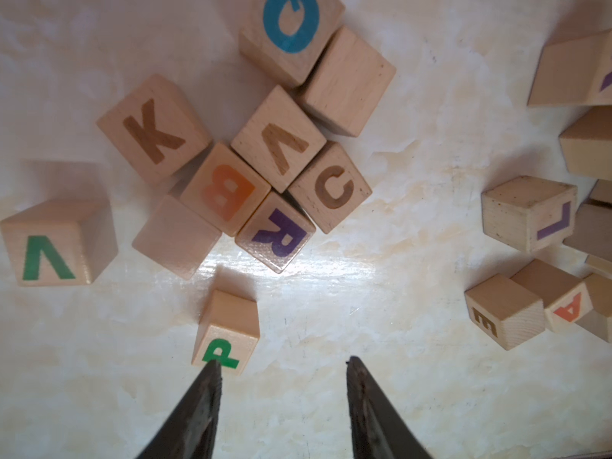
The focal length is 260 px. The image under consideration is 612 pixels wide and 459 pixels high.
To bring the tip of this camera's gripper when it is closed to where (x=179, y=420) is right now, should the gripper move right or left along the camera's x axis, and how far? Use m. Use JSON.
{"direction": "left", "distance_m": 0.023}

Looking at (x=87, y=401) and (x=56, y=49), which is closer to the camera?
(x=56, y=49)

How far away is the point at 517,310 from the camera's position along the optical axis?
0.594 feet

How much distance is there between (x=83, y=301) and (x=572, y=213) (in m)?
0.282

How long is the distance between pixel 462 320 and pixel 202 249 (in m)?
0.206

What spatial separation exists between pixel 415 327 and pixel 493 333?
0.160 feet

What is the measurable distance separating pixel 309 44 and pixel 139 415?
24.0cm

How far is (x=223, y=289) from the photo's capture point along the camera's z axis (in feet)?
0.514

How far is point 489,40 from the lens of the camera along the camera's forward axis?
14.4cm

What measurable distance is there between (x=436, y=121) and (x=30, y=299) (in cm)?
24.8

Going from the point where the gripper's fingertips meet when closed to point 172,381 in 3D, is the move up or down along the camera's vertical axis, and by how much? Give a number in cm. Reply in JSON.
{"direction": "down", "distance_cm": 5.0}

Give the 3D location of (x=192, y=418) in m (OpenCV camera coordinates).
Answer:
(-0.030, 0.047, 0.066)

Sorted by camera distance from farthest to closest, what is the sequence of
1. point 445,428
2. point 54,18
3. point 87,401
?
1. point 445,428
2. point 87,401
3. point 54,18

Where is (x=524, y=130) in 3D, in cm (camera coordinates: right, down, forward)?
(13.0, -5.6, 16.8)

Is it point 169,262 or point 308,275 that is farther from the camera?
point 308,275

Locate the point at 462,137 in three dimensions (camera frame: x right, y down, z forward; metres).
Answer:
(0.090, -0.051, 0.160)

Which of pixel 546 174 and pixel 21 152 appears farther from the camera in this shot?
pixel 546 174

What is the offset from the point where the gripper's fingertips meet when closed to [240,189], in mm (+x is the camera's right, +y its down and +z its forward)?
(-19, -65, 14)

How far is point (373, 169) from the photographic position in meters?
0.153

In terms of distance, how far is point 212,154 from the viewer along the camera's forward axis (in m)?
0.103

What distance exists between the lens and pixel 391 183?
0.159 meters

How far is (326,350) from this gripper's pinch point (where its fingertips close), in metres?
0.107

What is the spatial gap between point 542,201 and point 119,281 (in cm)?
23.9

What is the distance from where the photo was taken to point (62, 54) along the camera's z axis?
99 millimetres

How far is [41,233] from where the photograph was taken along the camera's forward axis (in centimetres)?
9.4

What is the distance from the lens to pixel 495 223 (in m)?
0.176

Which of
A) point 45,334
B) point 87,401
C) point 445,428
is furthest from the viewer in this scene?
point 445,428
